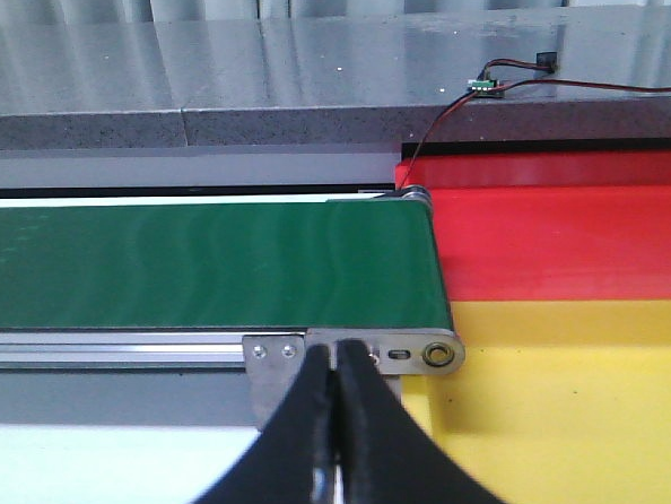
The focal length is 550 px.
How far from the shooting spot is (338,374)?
3.84 inches

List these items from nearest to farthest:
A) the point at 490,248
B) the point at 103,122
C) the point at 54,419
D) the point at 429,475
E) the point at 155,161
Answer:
the point at 429,475, the point at 54,419, the point at 490,248, the point at 103,122, the point at 155,161

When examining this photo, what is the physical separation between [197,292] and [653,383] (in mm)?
276

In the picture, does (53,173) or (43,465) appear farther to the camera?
(53,173)

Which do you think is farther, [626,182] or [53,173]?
[53,173]

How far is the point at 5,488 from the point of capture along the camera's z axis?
301mm

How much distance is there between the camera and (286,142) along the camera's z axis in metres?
0.564

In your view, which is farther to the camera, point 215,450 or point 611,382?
point 611,382

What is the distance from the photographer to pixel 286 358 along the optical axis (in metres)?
0.296

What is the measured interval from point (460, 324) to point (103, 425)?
0.230 m

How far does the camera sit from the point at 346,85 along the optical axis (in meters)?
0.614

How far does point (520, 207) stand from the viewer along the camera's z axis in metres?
0.543

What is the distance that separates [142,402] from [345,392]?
0.954ft

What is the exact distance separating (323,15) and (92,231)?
0.821 metres

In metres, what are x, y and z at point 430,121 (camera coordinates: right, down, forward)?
(0.093, -0.128, 0.541)

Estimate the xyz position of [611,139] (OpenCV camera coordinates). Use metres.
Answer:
(0.277, -0.113, 0.563)

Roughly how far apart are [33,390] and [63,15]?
3.247 ft

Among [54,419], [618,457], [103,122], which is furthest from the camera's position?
[103,122]

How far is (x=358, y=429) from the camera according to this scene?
0.082 meters

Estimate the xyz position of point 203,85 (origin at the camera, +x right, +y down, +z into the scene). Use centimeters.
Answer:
(-15.3, -19.3, 64.1)

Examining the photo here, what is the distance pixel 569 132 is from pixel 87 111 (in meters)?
0.480

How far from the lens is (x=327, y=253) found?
356 millimetres

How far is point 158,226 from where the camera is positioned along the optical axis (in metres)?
0.398
